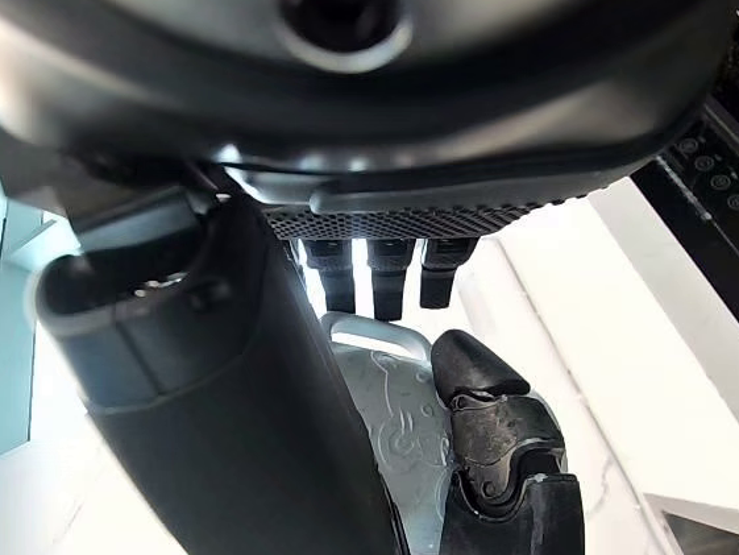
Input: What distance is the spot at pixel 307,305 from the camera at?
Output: About 7.2 centimetres.
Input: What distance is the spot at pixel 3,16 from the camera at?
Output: About 4.3 centimetres.
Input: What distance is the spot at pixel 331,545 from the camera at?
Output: About 6.9 centimetres.
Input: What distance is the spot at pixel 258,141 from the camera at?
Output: About 5.5 centimetres.
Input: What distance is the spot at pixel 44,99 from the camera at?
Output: About 5.0 centimetres.
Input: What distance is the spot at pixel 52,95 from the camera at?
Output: About 5.0 centimetres.
